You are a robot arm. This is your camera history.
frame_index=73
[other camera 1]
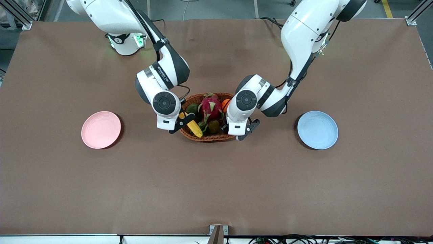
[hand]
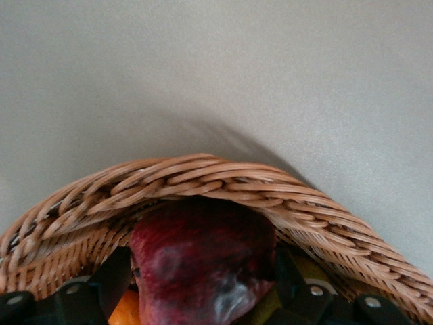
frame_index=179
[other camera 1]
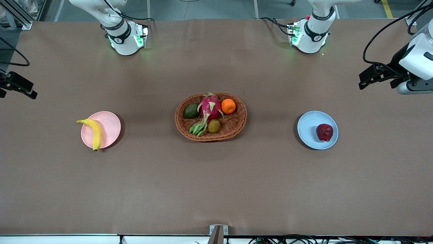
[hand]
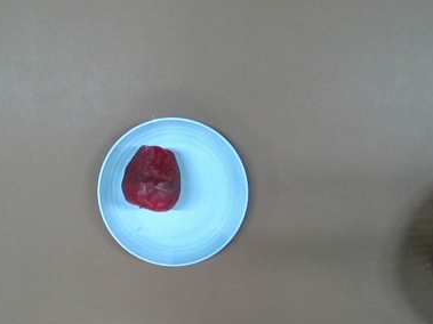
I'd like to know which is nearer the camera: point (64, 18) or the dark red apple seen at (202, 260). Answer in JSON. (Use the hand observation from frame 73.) {"estimate": "dark red apple seen at (202, 260)"}
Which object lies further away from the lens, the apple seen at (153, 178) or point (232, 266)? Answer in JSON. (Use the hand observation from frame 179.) {"estimate": "point (232, 266)"}
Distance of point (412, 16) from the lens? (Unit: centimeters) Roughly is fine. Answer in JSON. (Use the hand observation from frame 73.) {"estimate_cm": 15}
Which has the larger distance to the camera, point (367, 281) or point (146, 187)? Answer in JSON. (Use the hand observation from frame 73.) {"estimate": "point (367, 281)"}
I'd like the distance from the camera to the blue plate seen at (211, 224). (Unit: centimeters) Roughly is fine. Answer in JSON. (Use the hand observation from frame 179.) {"estimate_cm": 60}
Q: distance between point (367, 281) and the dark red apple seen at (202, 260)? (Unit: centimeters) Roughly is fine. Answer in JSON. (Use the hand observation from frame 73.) {"estimate_cm": 11}
